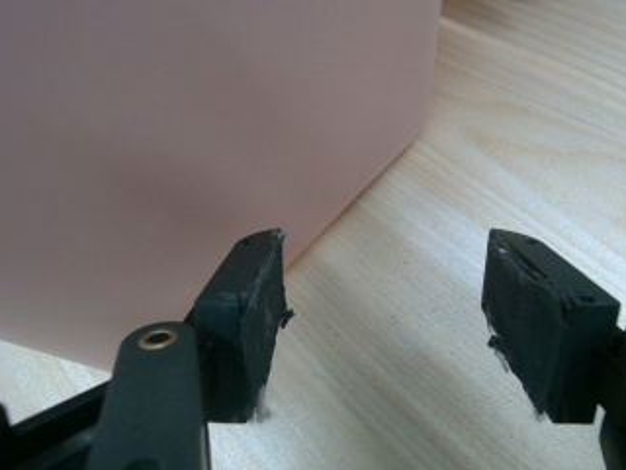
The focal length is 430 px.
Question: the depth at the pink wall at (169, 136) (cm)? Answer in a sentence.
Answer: The pink wall at (169, 136) has a depth from the camera of 8.4 centimeters.

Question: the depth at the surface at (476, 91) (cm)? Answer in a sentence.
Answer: The surface at (476, 91) has a depth from the camera of 17.5 centimeters.

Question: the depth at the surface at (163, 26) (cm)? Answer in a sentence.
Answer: The surface at (163, 26) has a depth from the camera of 7.1 centimeters.

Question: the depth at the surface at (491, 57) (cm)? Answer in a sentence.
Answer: The surface at (491, 57) has a depth from the camera of 18.3 centimeters.

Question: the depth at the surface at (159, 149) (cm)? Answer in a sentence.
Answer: The surface at (159, 149) has a depth from the camera of 8.4 centimeters.

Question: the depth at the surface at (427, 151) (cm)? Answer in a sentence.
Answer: The surface at (427, 151) has a depth from the camera of 16.4 centimeters.

